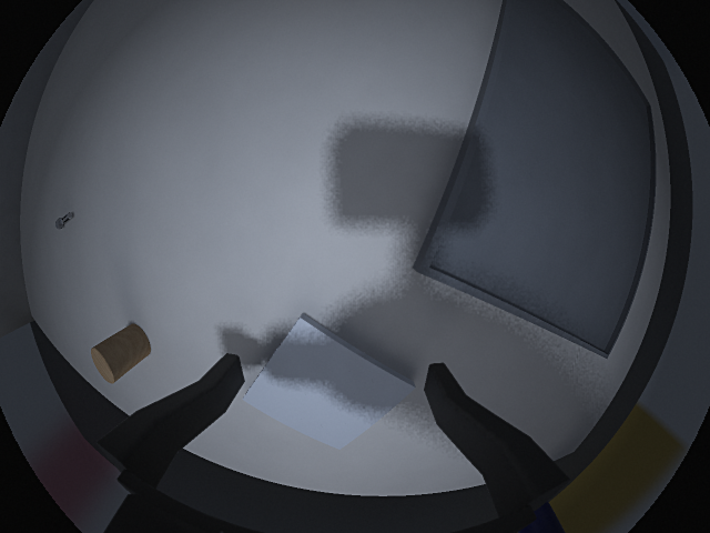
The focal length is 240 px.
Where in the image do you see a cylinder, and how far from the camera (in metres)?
(120,352), 0.093 metres

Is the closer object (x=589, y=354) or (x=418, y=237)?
(x=418, y=237)

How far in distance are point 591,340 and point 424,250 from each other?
18.8 centimetres

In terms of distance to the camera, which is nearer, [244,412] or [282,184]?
[282,184]

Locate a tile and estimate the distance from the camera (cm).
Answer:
(325,385), 12.0 cm

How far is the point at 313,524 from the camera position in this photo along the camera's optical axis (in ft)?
4.066

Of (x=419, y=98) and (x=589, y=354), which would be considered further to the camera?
(x=589, y=354)

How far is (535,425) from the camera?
14.6cm

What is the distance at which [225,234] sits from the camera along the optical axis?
109 mm

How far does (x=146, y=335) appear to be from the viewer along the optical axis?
0.402 ft

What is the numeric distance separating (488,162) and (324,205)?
0.086 m

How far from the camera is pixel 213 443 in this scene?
14.5 centimetres

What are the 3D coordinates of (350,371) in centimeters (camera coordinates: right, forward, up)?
(-0.3, 11.8, -5.6)

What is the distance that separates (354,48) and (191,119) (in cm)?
9.9

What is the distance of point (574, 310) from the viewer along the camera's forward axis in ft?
0.385

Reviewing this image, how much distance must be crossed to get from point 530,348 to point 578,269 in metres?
0.065

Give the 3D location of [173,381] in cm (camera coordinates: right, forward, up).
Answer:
(-14.0, 13.0, -8.9)

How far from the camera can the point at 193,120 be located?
9.5cm

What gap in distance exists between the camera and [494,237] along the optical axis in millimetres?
107
